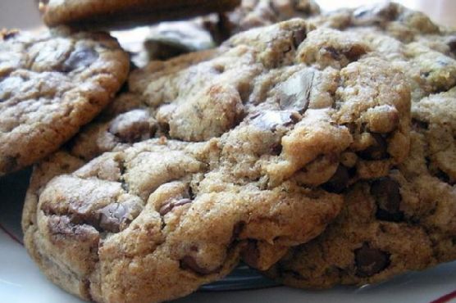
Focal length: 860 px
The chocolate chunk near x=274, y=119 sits 20.3 centimeters from the camera.
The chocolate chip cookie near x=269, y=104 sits 21.2 centimeters from the camera.
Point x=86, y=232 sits 20.1 centimeters from the camera.
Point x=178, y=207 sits 19.6 centimeters from the camera.
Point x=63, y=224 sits 20.5 centimeters from the camera.
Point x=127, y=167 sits 21.4 centimeters from the camera.
